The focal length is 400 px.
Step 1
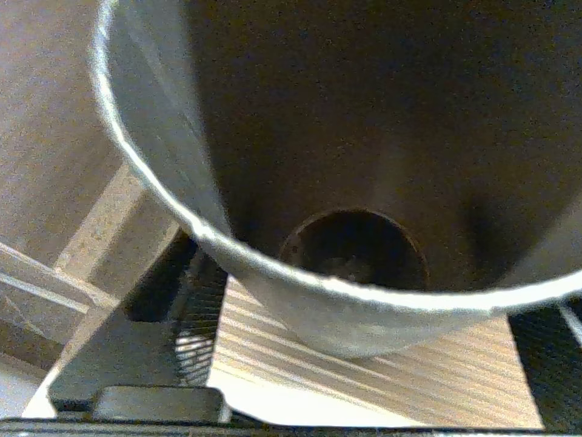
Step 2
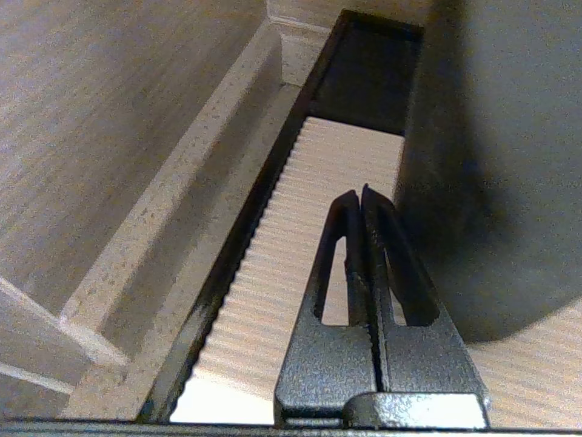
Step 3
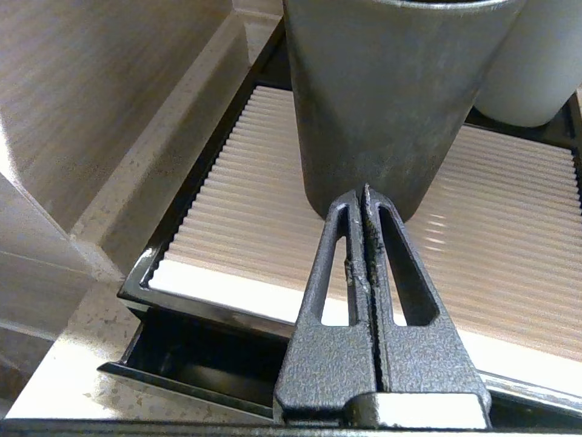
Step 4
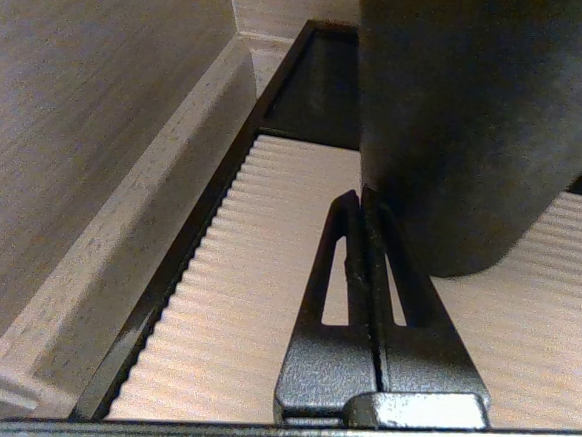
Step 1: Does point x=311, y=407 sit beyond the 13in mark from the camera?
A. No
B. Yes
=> A.
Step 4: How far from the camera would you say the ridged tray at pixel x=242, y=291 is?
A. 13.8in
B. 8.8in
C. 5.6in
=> C.
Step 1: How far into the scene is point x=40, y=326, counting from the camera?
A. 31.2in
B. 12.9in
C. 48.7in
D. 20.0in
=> D.
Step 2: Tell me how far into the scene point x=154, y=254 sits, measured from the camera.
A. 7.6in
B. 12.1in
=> A.
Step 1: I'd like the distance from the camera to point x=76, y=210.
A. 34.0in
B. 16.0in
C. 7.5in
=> C.
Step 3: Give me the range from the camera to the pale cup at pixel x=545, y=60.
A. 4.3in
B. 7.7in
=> B.
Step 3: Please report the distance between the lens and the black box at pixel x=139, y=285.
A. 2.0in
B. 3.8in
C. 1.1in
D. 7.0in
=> D.
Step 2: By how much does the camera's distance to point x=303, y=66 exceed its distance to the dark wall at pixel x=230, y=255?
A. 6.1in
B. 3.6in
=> A.
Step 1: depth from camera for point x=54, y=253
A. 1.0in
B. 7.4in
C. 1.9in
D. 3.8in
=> B.
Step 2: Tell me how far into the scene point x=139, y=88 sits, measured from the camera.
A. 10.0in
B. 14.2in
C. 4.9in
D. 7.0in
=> D.
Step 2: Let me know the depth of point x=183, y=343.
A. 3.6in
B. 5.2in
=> B.
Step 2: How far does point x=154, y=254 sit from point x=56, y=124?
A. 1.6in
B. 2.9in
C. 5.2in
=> B.
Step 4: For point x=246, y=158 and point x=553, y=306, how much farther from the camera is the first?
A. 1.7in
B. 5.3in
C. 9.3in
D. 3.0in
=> A.
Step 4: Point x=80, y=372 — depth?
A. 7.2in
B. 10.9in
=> A.
